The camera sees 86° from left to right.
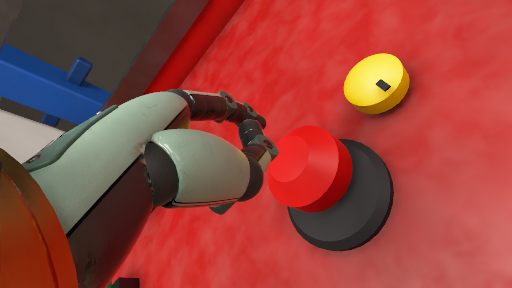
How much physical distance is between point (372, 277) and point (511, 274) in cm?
8.8

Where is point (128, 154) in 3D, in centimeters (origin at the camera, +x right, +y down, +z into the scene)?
(-3.2, 0.3, 6.9)

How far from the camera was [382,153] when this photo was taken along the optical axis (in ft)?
0.846

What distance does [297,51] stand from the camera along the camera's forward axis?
39.8 cm

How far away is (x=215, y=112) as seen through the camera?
5.52 inches

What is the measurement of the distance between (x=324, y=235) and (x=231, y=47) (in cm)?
41.4

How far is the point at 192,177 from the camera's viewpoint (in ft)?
0.261

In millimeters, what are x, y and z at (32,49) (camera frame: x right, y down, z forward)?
(-2918, -1234, 3598)

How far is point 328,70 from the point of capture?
0.343 meters

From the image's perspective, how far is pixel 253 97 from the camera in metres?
0.431

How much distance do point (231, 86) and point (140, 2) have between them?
394.4 centimetres

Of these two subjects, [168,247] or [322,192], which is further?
[168,247]

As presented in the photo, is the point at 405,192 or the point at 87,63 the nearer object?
the point at 405,192

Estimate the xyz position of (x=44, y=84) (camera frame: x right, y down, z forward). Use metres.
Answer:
(-1.309, -0.368, 1.706)

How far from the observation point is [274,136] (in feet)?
1.202

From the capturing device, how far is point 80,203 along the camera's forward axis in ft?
0.178

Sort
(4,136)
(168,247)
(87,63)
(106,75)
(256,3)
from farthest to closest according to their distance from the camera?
(106,75)
(87,63)
(4,136)
(256,3)
(168,247)

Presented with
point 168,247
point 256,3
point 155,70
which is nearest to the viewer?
point 168,247

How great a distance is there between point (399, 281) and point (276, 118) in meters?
0.232

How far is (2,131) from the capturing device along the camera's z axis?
4.073 feet

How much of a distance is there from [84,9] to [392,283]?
173.75 inches

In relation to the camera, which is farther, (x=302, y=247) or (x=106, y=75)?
(x=106, y=75)

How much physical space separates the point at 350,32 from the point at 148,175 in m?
0.339
